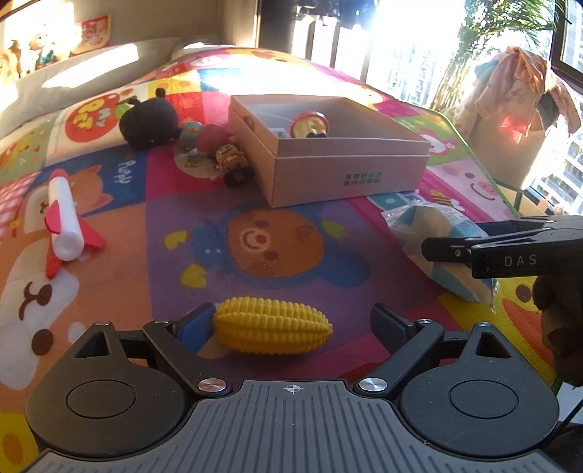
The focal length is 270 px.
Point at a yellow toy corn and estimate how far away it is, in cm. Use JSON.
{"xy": [272, 330], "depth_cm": 12.2}
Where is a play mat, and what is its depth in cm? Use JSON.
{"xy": [175, 233], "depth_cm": 21.4}
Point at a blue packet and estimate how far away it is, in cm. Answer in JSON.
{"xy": [430, 223], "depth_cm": 19.2}
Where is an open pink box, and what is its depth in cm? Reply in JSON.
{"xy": [346, 175], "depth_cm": 25.9}
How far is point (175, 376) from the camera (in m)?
0.065
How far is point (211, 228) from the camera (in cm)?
22.4
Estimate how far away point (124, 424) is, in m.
0.041
